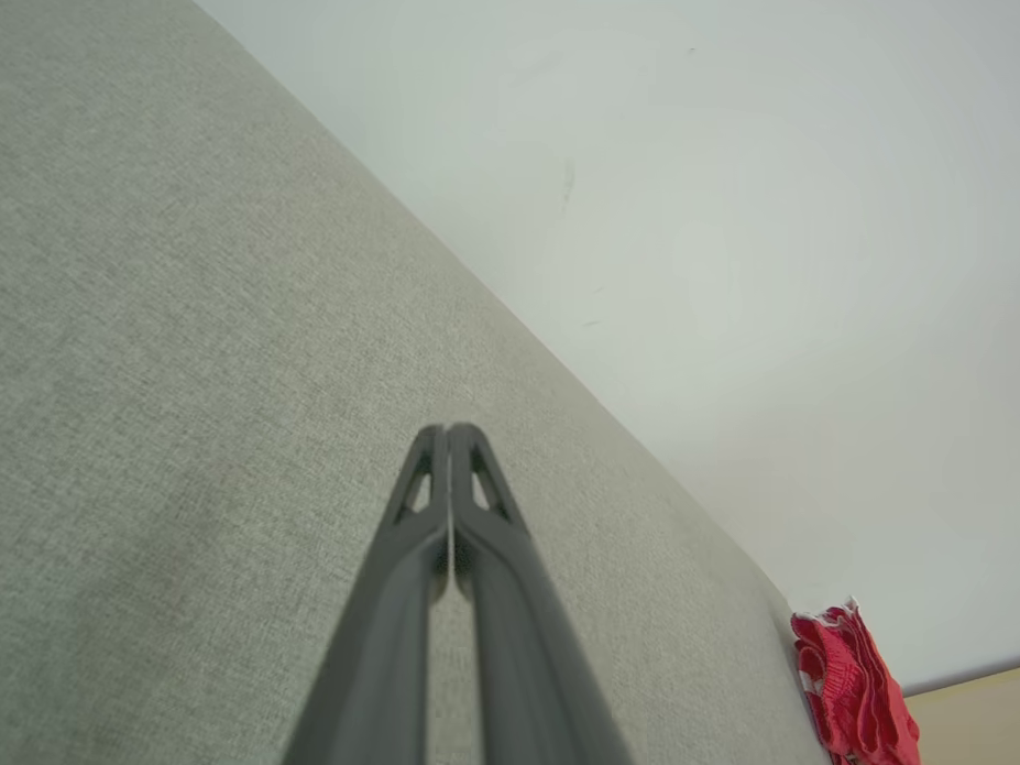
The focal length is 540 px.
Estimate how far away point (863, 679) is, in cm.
42.3
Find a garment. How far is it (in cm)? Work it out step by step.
Location: (855, 688)
Opposite edges: (810, 707), (894, 680)
Size in pixels = sqrt((894 - 810)**2 + (707 - 680)**2) = 88 px
Physical size ~ 7.1 cm
Depth = focal length * physical size / size in pixels = 540 * 7.1 / 88 = 43.6 cm
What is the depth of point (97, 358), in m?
0.152
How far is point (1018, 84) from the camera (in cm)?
46.9
